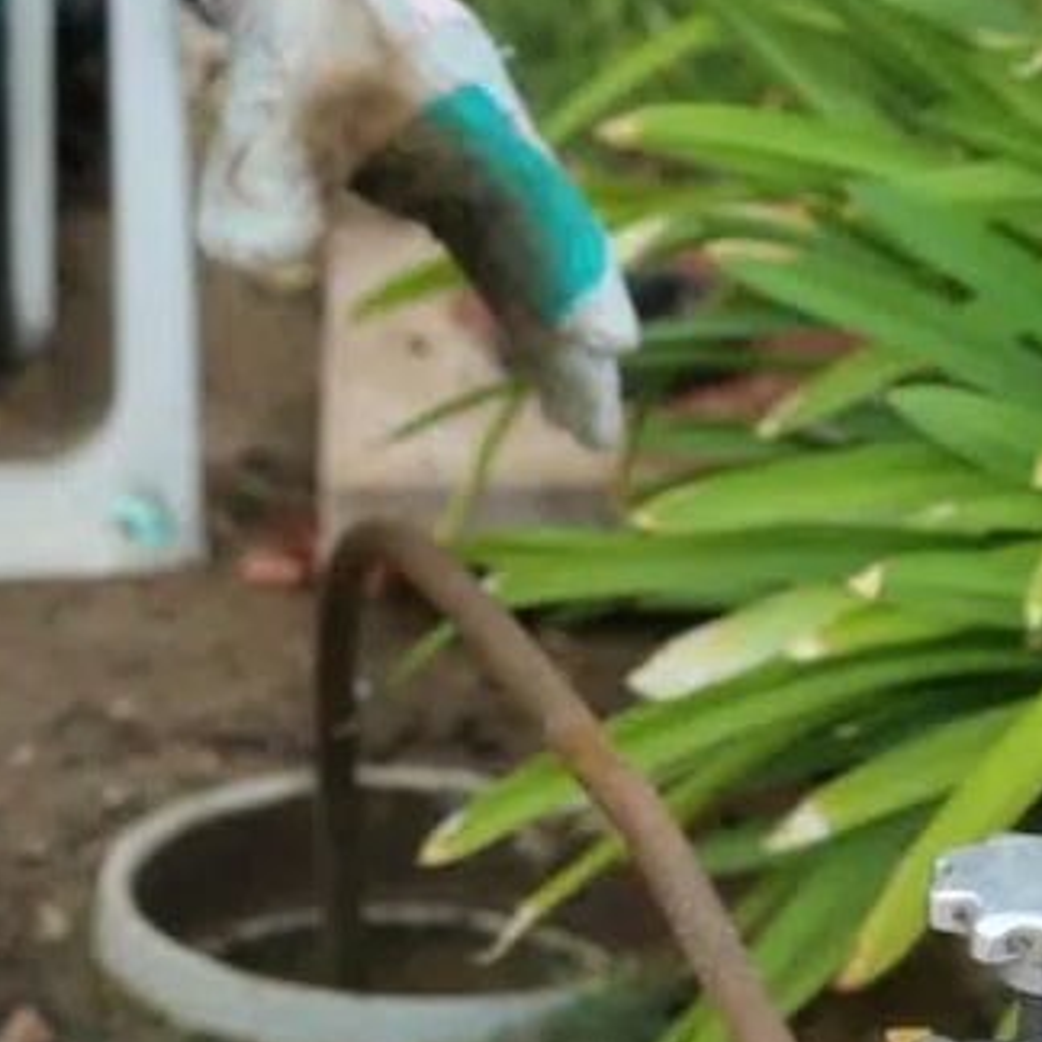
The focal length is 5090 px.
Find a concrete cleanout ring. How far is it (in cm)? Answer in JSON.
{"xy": [265, 927], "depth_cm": 250.4}
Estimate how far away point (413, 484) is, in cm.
270.7
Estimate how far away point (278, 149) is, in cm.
153.7
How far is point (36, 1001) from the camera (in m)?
2.32
